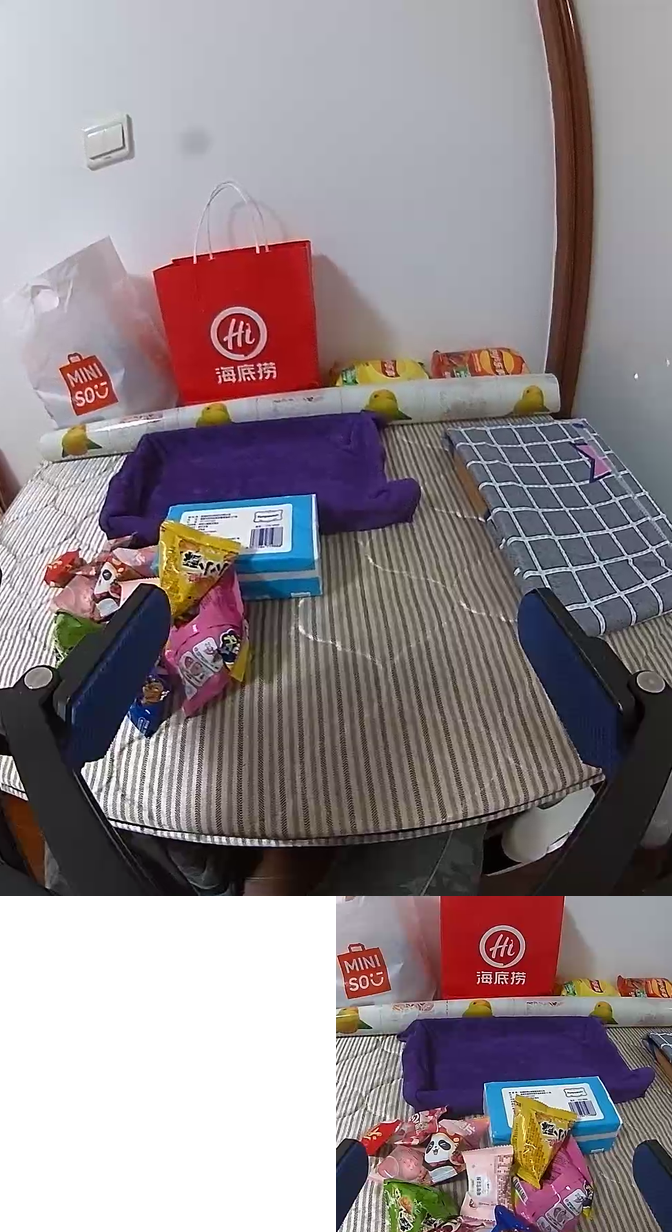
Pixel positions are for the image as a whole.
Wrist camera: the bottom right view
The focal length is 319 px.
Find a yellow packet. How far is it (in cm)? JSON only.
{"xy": [538, 1142], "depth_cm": 29.7}
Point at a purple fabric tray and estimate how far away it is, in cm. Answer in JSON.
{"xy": [507, 1054], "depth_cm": 54.3}
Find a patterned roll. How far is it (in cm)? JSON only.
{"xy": [507, 1010], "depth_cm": 58.4}
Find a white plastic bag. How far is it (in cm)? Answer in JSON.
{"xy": [352, 940], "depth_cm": 48.7}
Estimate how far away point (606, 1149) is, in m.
0.379
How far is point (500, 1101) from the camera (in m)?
0.371
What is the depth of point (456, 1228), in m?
0.268
